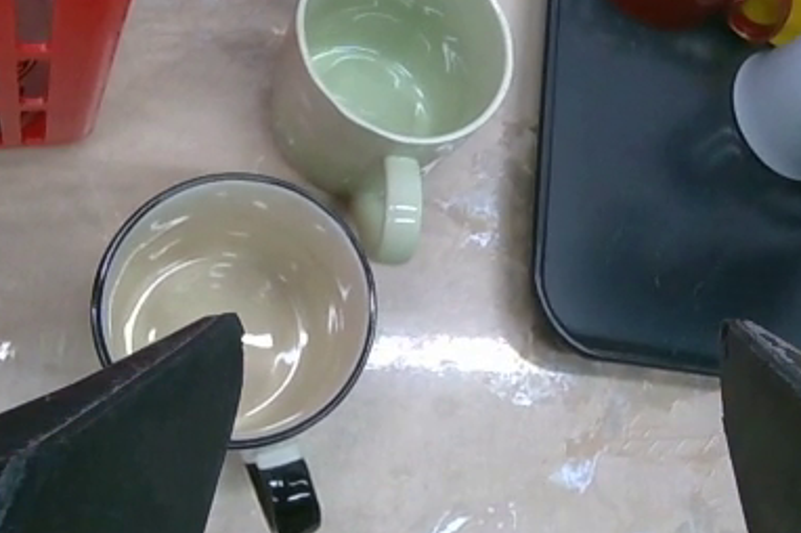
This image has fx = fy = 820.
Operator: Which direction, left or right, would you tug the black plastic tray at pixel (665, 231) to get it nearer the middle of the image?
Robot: Left
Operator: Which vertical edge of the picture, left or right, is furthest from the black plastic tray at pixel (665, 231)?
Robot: Left
